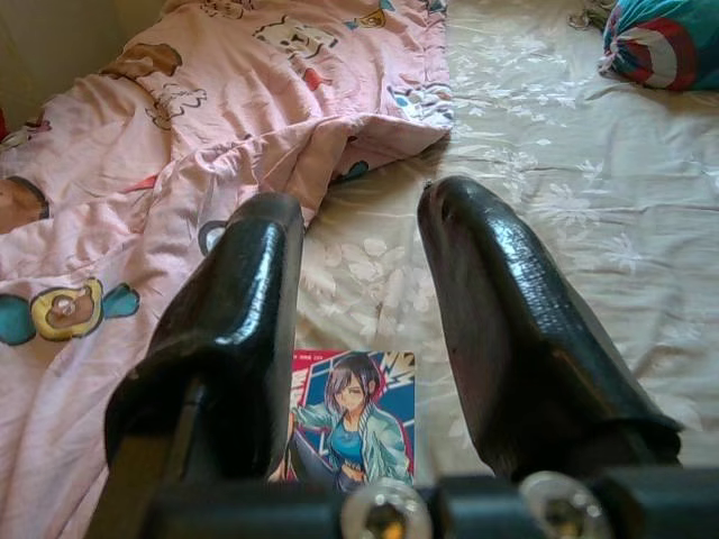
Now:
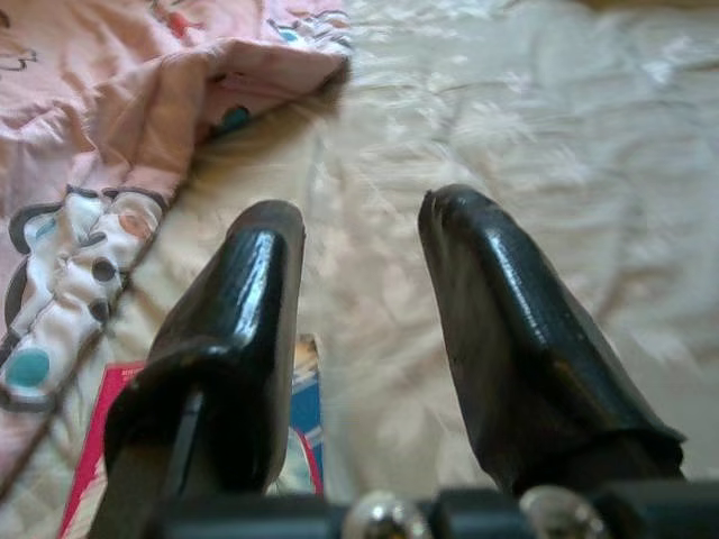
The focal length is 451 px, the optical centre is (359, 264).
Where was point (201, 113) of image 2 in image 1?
[336, 166]
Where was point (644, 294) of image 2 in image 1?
[670, 370]
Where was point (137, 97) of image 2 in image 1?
[294, 149]
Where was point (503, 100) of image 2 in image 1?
[577, 186]
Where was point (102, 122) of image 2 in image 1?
[264, 163]
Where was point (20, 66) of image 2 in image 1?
[197, 104]
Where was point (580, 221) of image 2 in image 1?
[627, 301]
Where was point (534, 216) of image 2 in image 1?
[589, 290]
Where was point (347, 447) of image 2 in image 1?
[427, 439]
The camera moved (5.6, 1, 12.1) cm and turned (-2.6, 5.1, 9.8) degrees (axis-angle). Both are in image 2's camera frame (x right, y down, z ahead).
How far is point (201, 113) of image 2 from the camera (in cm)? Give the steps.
Same point in image 1: (336, 166)
Lens distortion: small
Without the rotation = (336, 166) rotated by (2.6, -5.1, -9.8) degrees = (277, 152)
Shift in x = 277 - 201 = 76 px
Pixels from centre = 277 - 359 = -82 px
Depth = (focal length · move right - pixels from centre · move ahead) / shift = (451 · 5.6 - (-82) · 12.1) / 76 = (2525.6 - (-992.2)) / 76 = 3517.8 / 76 = 46.3 cm
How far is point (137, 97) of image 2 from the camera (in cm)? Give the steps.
Same point in image 1: (294, 149)
Lens distortion: small
Without the rotation = (294, 149) rotated by (2.6, -5.1, -9.8) degrees = (230, 141)
Shift in x = 230 - 137 = 93 px
Pixels from centre = 230 - 359 = -129 px
Depth = (focal length · move right - pixels from centre · move ahead) / shift = (451 · 5.6 - (-129) · 12.1) / 93 = (2525.6 - (-1560.9)) / 93 = 4086.5 / 93 = 43.9 cm
